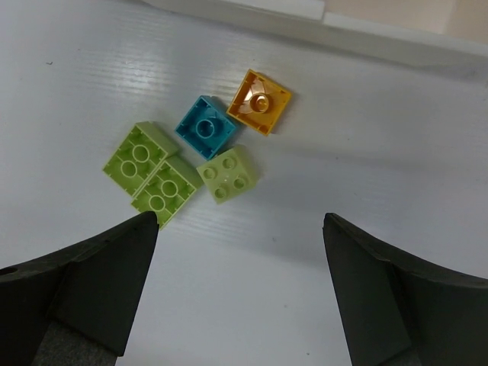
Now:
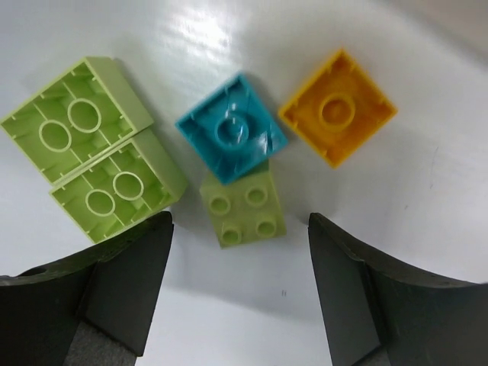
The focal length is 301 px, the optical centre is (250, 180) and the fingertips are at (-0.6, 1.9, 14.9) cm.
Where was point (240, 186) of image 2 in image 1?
[217, 159]
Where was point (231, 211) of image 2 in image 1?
[216, 176]
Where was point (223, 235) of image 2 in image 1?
[215, 193]
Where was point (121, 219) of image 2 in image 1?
[169, 211]
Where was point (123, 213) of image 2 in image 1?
[170, 206]
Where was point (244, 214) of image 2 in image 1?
[224, 176]
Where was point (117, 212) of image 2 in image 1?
[166, 207]
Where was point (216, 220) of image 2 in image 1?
[209, 185]
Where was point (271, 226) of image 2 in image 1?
[241, 181]
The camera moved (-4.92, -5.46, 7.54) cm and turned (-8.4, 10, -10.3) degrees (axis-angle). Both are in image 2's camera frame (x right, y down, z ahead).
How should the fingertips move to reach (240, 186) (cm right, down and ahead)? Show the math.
In image 1: (217, 159)
Lens distortion: small
With the camera's turn undone = (217, 159) rotated by (8.4, -10, 10.3) degrees = (170, 102)
Shift in y = 102 - 186 = -84 px
Pixels from centre = 102 - 180 = -78 px
Depth = (focal length · move down - pixels from centre · move ahead) / shift = (301 · (-5.46) - (-78) · 7.54) / (-84) = (-1643.46 - (-588.12)) / (-84) = -1055.34 / (-84) = 12.6 cm
Right of the camera = (x - centre x) · depth / focal length = (240 - 250) · 12.6 / 301 = -0.4 cm
Down from the camera = (y - centre y) · depth / focal length = (186 - 180) · 12.6 / 301 = 0.3 cm
Offset = (right, down, depth) - fingertips = (-0.4, 0.3, 12.6) - (-0.6, 1.9, 14.9) = (0.2, -1.6, -2.3) cm
Between the fingers? no
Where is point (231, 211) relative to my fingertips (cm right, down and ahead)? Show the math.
In image 1: (216, 176)
Lens distortion: small
With the camera's turn undone = (216, 176) rotated by (8.4, -10, 10.3) degrees = (166, 119)
Shift in y = 119 - 211 = -92 px
Pixels from centre = 119 - 180 = -61 px
Depth = (focal length · move down - pixels from centre · move ahead) / shift = (301 · (-5.46) - (-61) · 7.54) / (-92) = (-1643.46 - (-459.94)) / (-92) = -1183.52 / (-92) = 12.9 cm
Right of the camera = (x - centre x) · depth / focal length = (231 - 250) · 12.9 / 301 = -0.8 cm
Down from the camera = (y - centre y) · depth / focal length = (211 - 180) · 12.9 / 301 = 1.3 cm
Offset = (right, down, depth) - fingertips = (-0.8, 1.3, 12.9) - (-0.6, 1.9, 14.9) = (-0.2, -0.6, -2.0) cm
Between the fingers? no
